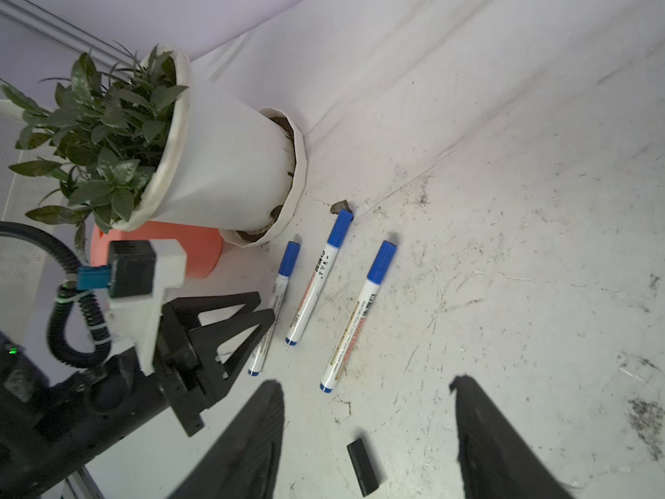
1. How far does the hand have to reach forward to get level with the blue cap at pixel column 346, row 216 (millimetres)?
209 mm
2. What's the image-vertical offset of the potted plant from the gripper's line in the wrist camera (millimetres)?
up by 13 mm
3. Need the left-right offset of the blue cap at pixel column 346, row 216 wrt the fingertips. Measure in millimetres.
left by 19 mm
4. By how much, and which way, is the potted plant off to the side of the gripper (millimetres)?
left by 154 mm
5. How far forward until the jaws are level with the potted plant (millimetres)?
173 mm
